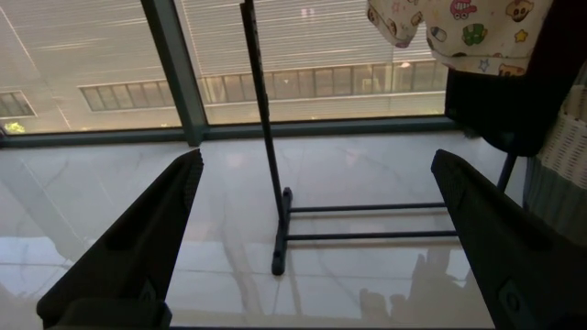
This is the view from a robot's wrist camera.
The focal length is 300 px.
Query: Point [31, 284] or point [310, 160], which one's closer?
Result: Point [31, 284].
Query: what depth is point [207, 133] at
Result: ~1.71 metres.
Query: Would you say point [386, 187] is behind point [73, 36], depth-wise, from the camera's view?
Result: No.
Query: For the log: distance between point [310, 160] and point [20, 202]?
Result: ~1.36 metres.
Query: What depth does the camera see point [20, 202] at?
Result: ~1.39 metres.
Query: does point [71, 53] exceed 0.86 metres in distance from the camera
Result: Yes.
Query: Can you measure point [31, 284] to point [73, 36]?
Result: ~1.23 metres.
